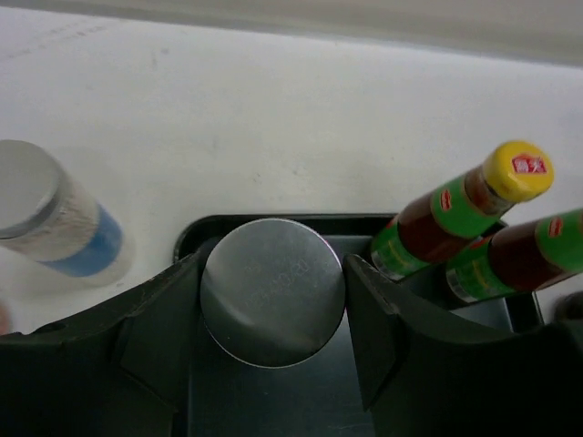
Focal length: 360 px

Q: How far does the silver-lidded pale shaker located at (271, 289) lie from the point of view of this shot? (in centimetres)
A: roughly 14.0cm
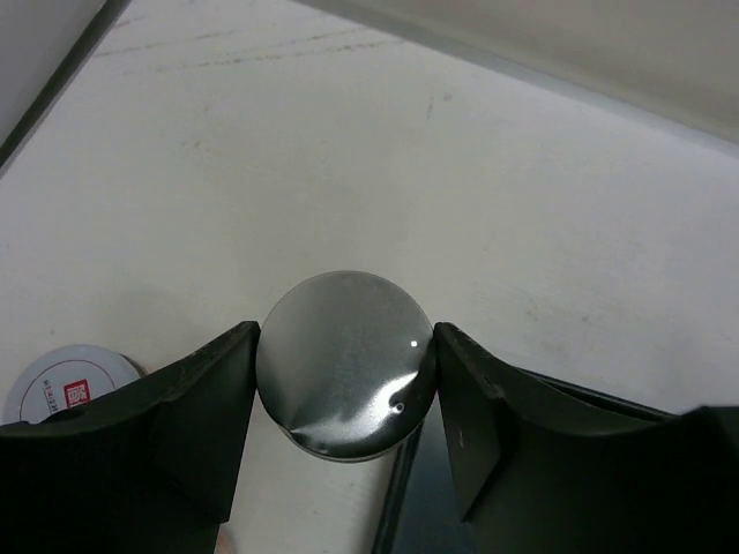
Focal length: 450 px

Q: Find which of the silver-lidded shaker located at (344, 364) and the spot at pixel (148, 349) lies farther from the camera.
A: the spot at pixel (148, 349)
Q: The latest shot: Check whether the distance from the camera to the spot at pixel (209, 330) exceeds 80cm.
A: no
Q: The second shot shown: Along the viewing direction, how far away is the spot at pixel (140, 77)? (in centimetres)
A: roughly 38.5cm
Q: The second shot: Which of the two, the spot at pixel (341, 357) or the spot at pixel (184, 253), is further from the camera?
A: the spot at pixel (184, 253)
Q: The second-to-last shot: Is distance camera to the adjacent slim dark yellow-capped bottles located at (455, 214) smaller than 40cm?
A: yes
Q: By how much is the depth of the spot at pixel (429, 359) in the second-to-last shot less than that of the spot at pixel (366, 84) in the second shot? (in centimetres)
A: 33.4cm
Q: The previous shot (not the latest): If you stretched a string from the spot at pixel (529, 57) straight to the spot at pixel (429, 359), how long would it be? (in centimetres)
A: roughly 59.0cm
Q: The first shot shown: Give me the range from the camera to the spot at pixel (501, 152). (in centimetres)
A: roughly 18.8cm
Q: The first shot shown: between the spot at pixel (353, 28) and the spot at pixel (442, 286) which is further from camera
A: the spot at pixel (353, 28)
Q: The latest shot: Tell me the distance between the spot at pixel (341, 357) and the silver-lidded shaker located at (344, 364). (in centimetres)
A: roughly 0.2cm
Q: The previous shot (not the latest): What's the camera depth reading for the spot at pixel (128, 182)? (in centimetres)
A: roughly 36.2cm
